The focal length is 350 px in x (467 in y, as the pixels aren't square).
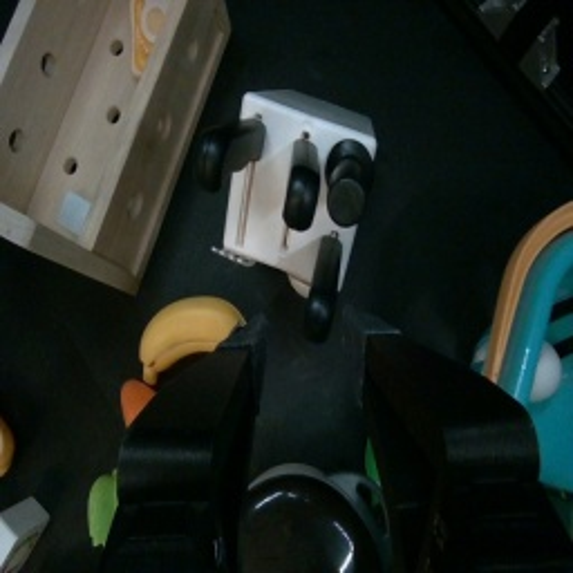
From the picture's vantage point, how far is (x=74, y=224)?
271 mm

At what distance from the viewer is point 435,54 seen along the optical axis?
309mm

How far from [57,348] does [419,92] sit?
358 mm

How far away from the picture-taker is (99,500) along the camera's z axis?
253 millimetres

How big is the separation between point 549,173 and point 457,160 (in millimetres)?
74

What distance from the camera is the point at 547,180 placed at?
0.942 feet

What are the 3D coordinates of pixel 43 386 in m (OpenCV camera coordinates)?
(-0.210, 0.064, 0.301)

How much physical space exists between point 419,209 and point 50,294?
12.85 inches

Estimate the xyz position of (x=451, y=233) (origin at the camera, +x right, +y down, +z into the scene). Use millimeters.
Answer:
(136, -33, 287)

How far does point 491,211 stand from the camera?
287mm

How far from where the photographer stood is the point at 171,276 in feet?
0.997

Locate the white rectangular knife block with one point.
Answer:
(298, 198)

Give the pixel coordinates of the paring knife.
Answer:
(327, 285)

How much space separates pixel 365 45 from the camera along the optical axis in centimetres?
31.5

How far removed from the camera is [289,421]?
0.281 meters

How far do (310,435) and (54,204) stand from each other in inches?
10.44
